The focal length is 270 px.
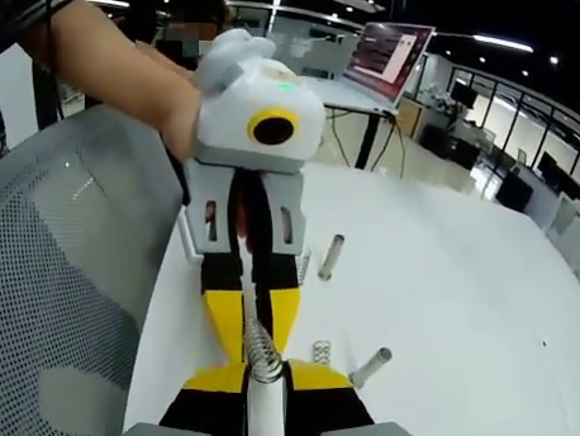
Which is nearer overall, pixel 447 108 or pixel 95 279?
pixel 95 279

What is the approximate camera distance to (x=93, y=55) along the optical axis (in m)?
0.160

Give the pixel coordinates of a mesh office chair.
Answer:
(6, 327)

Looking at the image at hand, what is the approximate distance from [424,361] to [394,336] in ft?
0.152

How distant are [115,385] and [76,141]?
0.820 ft

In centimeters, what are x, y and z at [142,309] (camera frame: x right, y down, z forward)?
(-16.4, 10.1, 25.5)

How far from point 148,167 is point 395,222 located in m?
0.405

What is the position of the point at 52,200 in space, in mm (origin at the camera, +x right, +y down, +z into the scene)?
(-208, -23, 169)

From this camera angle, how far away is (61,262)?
16.7 cm

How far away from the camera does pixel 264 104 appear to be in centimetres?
12.8

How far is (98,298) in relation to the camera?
0.198 metres

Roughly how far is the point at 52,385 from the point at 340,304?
28.9 centimetres

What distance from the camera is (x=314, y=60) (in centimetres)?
463.7

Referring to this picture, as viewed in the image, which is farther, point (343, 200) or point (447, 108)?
point (447, 108)

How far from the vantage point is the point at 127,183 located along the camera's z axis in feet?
0.924

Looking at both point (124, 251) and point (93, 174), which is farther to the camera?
point (124, 251)

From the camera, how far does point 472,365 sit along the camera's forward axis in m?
0.228

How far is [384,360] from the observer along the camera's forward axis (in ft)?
0.550
